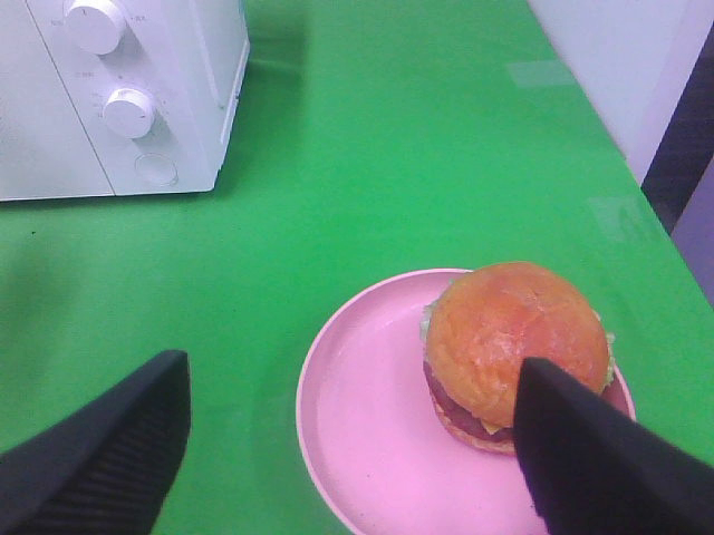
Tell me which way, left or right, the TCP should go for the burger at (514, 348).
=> right
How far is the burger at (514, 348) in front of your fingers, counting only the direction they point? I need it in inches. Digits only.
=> 6.0
